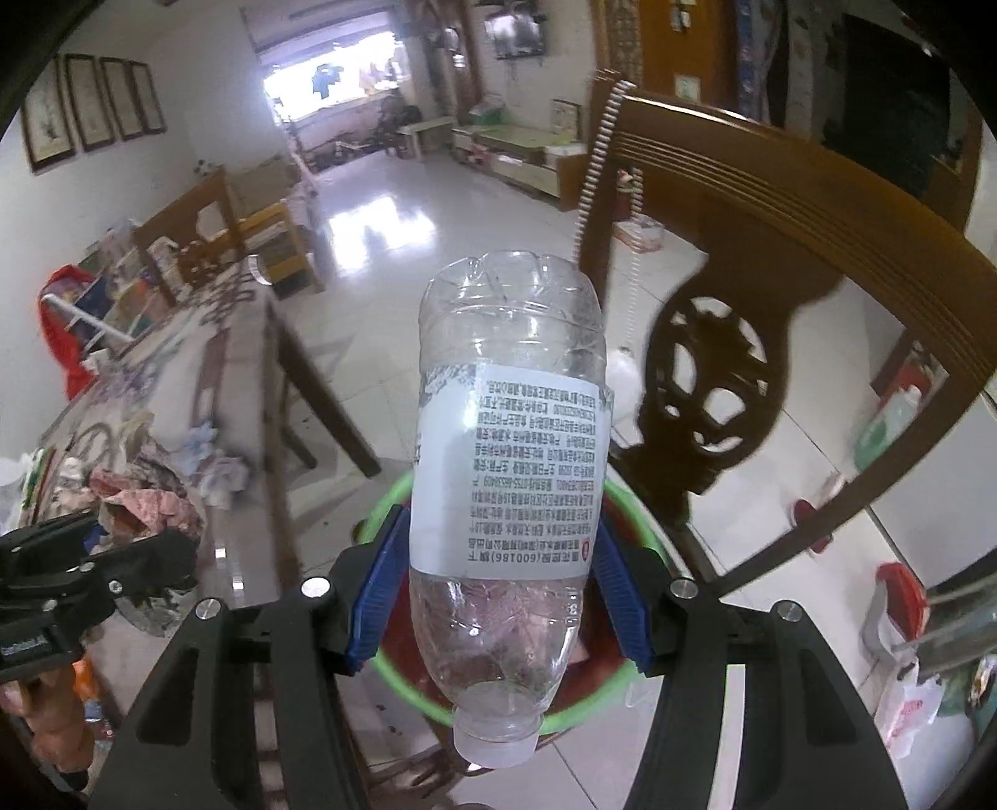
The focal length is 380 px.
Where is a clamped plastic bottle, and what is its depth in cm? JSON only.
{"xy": [508, 461], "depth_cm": 8.8}
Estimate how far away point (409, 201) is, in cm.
264.3
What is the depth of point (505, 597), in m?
0.09
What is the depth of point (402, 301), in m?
1.71
